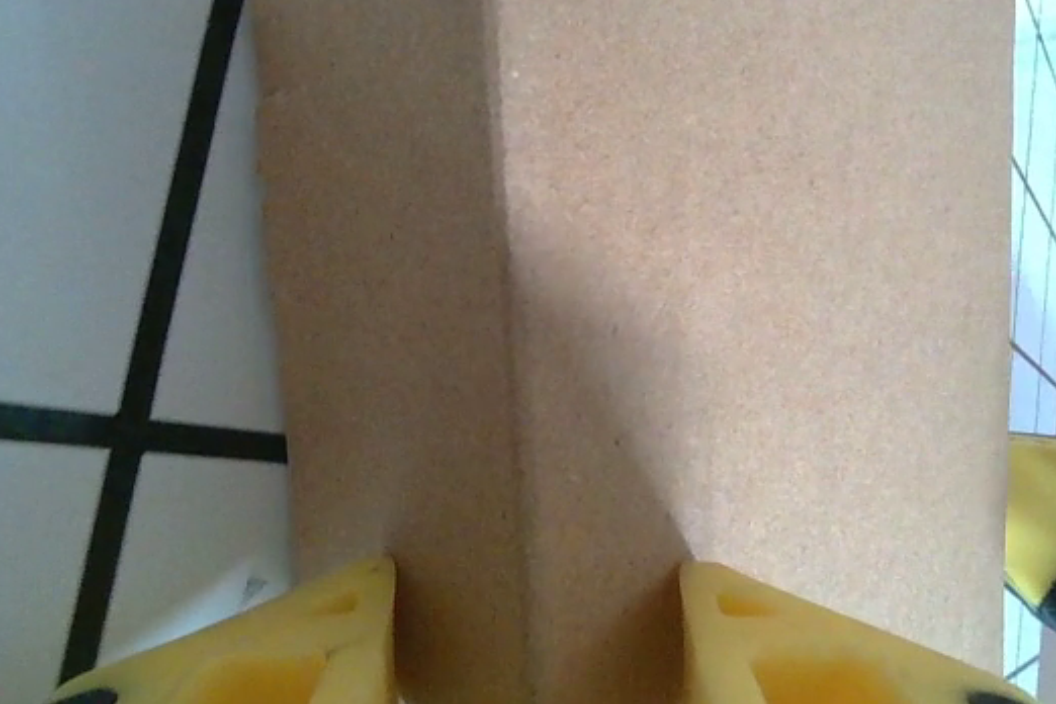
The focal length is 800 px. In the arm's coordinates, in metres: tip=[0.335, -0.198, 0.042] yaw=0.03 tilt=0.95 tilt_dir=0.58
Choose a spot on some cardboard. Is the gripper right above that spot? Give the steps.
Cardboard: at (636, 110)
Spot straight below the gripper: (530, 607)
Gap right in the picture ≈ 0.001 m
Gap up in the picture ≈ 0.055 m
Picture right, in the arm's axes = (cos(yaw), sin(yaw)) = (cos(0.03), sin(0.03)) = (1.000, 0.030)
Picture up, in the arm's axes = (-sin(yaw), cos(yaw)) = (-0.030, 1.000)
Move = gap right · picture right + gap up · picture up = 0.001 · (1.000, 0.030) + 0.055 · (-0.030, 1.000) = (-0.001, 0.055) m
Goal = tip + move = (0.335, -0.198) + (-0.001, 0.055) = (0.334, -0.143) m
Distance to move = √((-0.001)² + 0.055²) = 0.055 m
Lined up (within 0.02 m)? 0.055 ≥ 0.02, so no
